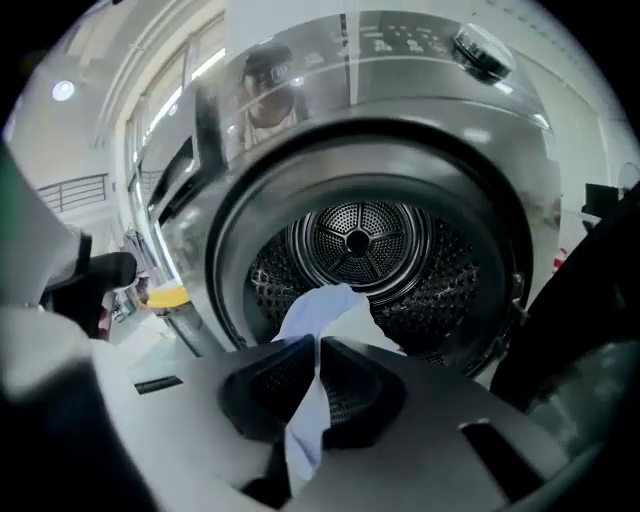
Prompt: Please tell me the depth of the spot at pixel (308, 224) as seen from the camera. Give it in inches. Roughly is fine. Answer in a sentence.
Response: Measured from the camera, the spot at pixel (308, 224) is 23 inches away.

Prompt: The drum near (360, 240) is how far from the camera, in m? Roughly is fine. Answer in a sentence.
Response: The drum near (360, 240) sits 0.59 meters from the camera.

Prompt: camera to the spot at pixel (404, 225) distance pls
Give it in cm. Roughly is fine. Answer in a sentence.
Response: The camera is separated from the spot at pixel (404, 225) by 52 centimeters.

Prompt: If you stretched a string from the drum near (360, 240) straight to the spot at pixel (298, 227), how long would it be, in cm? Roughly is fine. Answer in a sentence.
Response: The vector from the drum near (360, 240) to the spot at pixel (298, 227) has a length of 25 centimeters.

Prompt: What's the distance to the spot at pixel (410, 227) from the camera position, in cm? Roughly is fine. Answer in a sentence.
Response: Along the camera's viewing axis, the spot at pixel (410, 227) is 51 centimeters out.

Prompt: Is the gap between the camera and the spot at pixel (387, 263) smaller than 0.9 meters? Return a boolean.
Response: true

